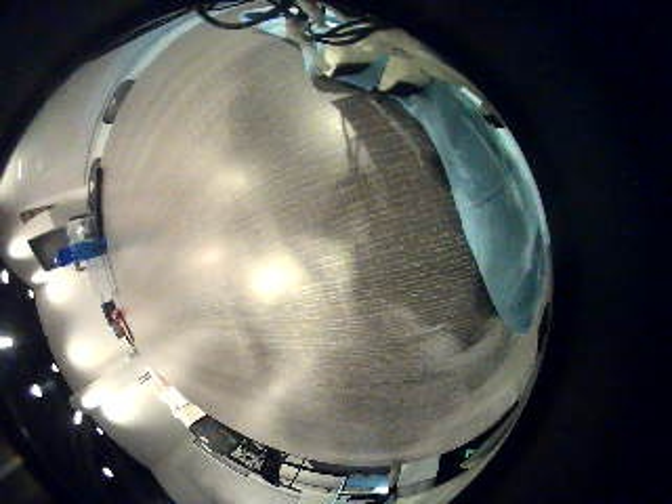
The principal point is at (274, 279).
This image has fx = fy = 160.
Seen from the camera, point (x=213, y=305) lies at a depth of 5.1 in.
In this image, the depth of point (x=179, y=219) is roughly 4.8 in.
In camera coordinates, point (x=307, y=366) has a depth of 4.0 in.
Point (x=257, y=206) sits 3.3 in from the camera.
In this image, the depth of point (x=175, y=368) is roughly 11.2 in.
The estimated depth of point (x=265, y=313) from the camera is 4.1 in.
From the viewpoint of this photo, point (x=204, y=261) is 4.7 in away.
